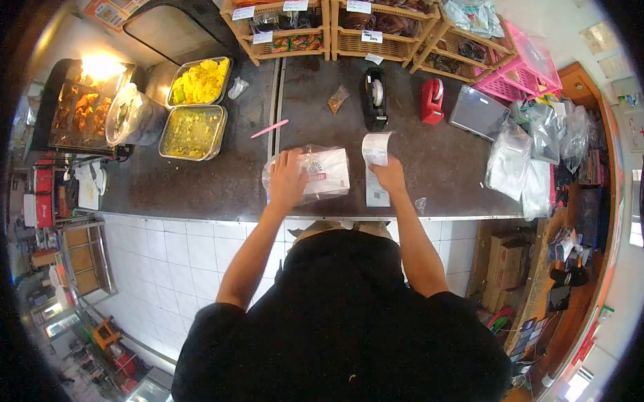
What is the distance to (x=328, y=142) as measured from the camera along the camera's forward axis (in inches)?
27.05

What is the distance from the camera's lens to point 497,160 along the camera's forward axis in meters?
0.642

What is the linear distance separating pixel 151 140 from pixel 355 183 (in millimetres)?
874

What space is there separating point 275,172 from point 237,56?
57.9 cm

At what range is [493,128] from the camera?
0.619m

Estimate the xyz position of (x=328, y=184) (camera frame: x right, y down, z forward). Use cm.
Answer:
(1.7, -4.3, 56.7)

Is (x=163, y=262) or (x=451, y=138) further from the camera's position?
(x=163, y=262)

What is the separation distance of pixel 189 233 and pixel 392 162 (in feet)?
5.677

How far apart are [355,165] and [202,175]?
1.835 ft

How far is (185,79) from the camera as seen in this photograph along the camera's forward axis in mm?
635

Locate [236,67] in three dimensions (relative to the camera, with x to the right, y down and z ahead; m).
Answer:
(-0.343, -0.520, 0.669)

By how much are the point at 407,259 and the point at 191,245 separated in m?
1.776

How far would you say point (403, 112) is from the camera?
671 millimetres

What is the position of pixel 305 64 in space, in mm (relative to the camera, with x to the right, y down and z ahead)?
(-65, -507, 677)

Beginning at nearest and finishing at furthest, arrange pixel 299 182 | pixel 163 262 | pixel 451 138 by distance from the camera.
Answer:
pixel 299 182 → pixel 451 138 → pixel 163 262

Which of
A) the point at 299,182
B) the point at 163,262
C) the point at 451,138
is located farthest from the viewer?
the point at 163,262

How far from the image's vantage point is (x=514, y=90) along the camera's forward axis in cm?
62.1

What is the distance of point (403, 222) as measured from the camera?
1.572 ft

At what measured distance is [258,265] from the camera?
1.399ft

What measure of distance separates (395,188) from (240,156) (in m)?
0.520

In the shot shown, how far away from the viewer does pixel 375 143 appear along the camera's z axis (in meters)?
0.555
